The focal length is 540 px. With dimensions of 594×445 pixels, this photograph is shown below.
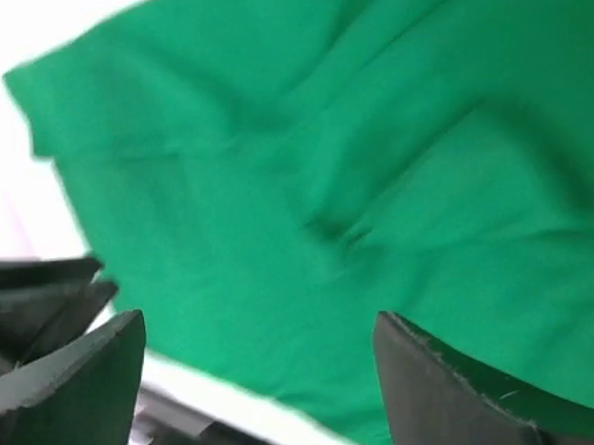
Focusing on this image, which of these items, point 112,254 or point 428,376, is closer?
point 428,376

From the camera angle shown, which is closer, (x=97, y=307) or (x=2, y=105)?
(x=97, y=307)

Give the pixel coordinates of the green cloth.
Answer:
(435, 120)

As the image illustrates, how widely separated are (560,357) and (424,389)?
187mm

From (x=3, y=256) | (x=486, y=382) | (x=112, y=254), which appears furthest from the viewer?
(x=3, y=256)

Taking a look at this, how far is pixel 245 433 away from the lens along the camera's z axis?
567 mm

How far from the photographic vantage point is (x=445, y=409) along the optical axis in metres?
0.093

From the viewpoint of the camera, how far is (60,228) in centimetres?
69.5

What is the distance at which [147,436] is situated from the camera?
0.646 meters

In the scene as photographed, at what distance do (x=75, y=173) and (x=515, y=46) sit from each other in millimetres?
489

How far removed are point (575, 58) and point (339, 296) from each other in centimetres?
20.2

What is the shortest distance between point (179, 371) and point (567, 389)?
47.2 cm

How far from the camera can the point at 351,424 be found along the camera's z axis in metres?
0.397

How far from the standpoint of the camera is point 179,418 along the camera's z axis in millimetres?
657

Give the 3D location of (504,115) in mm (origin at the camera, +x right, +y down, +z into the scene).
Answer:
(89, -46, 234)

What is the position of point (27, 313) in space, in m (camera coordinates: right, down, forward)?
(-0.177, 0.059, 0.334)

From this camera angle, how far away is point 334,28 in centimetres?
27.3

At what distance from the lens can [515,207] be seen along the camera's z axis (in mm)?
245
